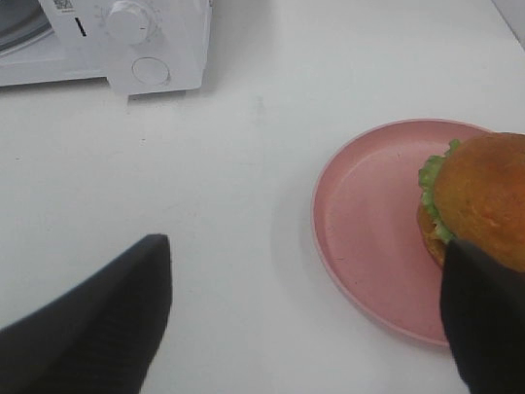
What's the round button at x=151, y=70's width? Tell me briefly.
Something like 34 mm.

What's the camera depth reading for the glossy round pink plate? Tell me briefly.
390 mm.

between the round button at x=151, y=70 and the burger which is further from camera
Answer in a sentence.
That's the round button.

